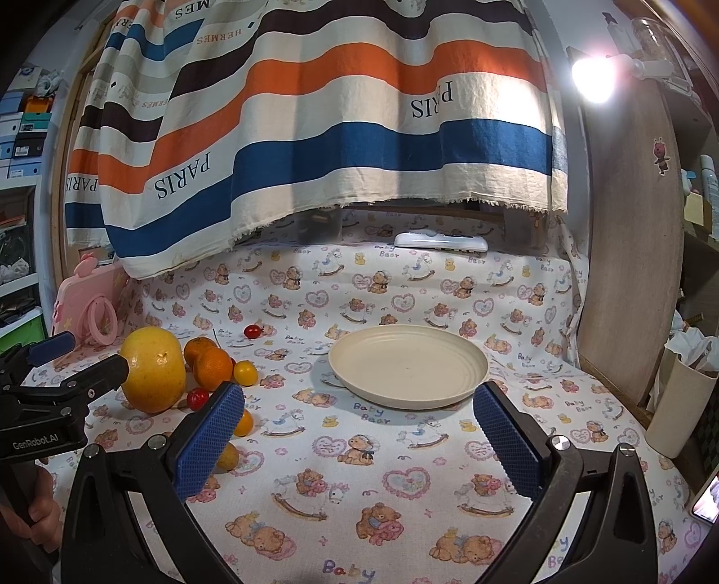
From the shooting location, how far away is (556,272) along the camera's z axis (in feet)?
1.223

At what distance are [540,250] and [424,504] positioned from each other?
41.8 centimetres

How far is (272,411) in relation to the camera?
25.4 cm

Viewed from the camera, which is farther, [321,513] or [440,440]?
[440,440]

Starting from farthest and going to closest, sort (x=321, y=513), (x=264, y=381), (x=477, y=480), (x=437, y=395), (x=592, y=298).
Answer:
(x=592, y=298) → (x=264, y=381) → (x=437, y=395) → (x=477, y=480) → (x=321, y=513)

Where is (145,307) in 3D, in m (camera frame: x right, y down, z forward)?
(-0.450, 0.010, 0.453)

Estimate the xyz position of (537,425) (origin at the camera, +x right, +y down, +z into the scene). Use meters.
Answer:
(0.057, 0.040, 0.069)

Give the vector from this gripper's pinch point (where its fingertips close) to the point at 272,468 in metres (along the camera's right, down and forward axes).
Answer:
(-0.070, 0.094, 0.052)

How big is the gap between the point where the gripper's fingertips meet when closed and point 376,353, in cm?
24.1

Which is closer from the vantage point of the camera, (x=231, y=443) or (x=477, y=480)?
(x=477, y=480)

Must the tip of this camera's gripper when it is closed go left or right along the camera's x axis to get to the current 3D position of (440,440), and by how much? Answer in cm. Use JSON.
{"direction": "right", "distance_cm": 7.0}

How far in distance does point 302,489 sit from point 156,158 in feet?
1.737

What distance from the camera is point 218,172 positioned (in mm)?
350

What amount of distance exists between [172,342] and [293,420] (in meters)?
0.147

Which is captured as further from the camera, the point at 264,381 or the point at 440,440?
the point at 264,381

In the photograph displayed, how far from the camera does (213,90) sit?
314 mm

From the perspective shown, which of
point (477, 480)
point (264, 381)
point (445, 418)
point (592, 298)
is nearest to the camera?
point (477, 480)

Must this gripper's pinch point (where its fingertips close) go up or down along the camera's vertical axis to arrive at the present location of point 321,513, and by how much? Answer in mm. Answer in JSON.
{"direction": "down", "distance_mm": 105}

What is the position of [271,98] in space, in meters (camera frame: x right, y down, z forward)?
(-0.120, -0.279, 0.286)

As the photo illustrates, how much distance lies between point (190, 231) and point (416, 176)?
1.228 ft

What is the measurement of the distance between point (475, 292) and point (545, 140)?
0.260m

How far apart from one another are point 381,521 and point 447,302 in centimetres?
33.2

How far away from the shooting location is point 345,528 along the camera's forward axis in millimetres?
134

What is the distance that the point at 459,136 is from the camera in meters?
0.303

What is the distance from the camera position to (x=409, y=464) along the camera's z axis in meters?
0.192

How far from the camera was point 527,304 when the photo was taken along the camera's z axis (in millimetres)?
390

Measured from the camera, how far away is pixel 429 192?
0.413m
